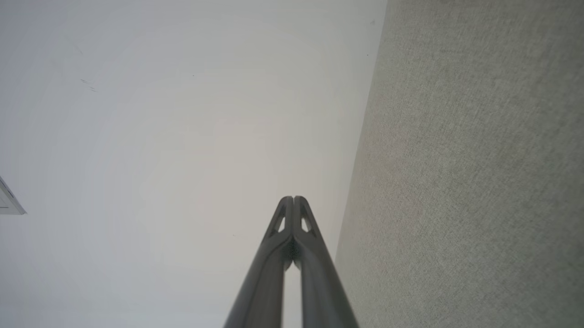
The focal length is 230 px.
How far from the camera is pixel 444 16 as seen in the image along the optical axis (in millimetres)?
175

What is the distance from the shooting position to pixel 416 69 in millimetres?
214

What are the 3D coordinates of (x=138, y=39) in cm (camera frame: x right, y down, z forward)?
(-30.2, -24.4, 43.3)

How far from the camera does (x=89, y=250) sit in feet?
1.988

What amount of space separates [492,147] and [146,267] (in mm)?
813

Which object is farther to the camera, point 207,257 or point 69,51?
point 207,257

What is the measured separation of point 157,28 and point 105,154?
1.014 ft

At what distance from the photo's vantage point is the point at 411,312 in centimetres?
21.5

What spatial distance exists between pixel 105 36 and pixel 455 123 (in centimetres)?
59.6

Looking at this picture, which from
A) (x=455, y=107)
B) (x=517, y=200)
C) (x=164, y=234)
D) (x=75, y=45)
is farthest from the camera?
(x=164, y=234)

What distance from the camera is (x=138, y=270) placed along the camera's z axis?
646 mm

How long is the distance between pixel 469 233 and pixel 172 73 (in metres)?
0.536

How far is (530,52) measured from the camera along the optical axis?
11.0 centimetres

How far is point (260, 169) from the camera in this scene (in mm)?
564

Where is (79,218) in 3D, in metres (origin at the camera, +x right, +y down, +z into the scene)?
(-0.556, 0.147, 0.569)

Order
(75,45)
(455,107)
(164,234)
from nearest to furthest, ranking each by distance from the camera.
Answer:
(455,107) → (75,45) → (164,234)

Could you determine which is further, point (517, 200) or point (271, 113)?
point (271, 113)

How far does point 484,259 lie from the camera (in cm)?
13.8

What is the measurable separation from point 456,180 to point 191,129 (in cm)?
50.0

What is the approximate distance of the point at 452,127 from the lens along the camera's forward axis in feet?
0.541

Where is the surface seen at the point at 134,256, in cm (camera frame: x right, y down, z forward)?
(-44.6, 26.8, 62.7)

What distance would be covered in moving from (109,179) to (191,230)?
23.7 centimetres

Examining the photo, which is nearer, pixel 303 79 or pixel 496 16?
pixel 496 16
